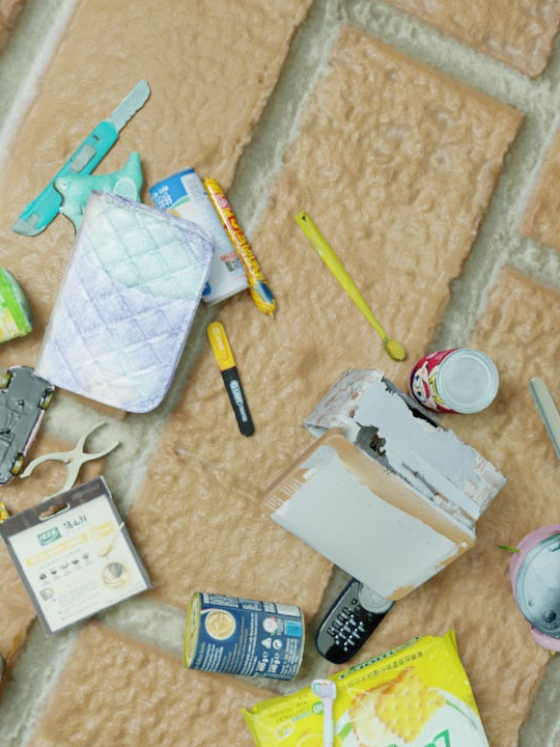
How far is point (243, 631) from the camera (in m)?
0.91
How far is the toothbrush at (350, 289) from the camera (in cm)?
100.6
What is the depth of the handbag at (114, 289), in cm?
92.2
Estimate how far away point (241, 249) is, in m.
0.98
